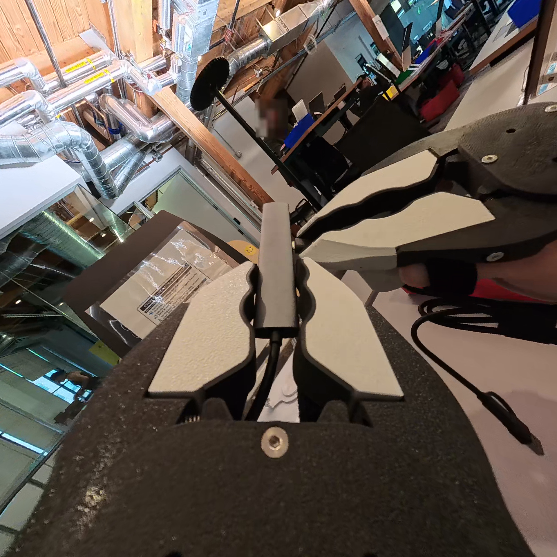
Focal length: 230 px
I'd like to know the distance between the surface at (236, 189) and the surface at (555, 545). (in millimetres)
It's about 5215 mm.
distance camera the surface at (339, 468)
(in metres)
Depth: 0.046 m.
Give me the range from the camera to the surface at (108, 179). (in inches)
The depth is 107.6 in.
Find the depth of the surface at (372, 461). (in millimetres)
Looks like 47 mm.
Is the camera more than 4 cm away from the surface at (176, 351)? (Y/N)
Y
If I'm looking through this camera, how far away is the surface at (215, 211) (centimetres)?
Around 430.2 cm.
